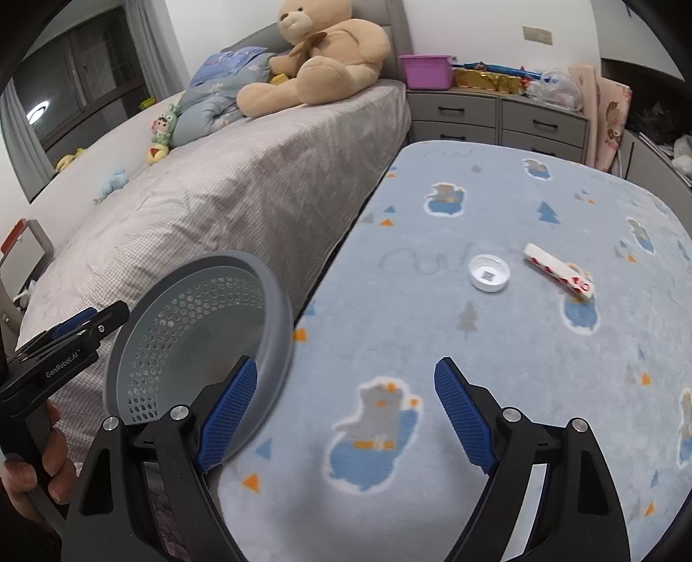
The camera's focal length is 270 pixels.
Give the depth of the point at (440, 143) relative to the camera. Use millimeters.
About 468 millimeters from the camera.
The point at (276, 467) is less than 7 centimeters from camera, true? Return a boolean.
false
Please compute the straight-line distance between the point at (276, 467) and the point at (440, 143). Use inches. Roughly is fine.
Approximately 23 inches.
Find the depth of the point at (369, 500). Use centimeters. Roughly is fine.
I'd say 13 centimeters.
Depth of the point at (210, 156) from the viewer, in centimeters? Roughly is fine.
57 centimeters.
